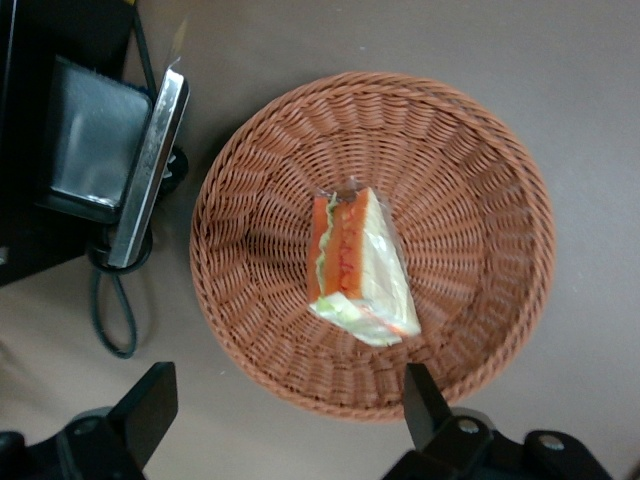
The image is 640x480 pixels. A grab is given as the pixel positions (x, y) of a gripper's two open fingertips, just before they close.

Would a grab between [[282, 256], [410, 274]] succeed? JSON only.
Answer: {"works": false, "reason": "slips"}

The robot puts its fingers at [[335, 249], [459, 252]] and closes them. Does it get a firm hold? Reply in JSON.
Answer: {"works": false, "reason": "slips"}

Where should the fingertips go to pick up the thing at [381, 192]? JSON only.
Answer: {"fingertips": [[294, 295], [416, 303]]}

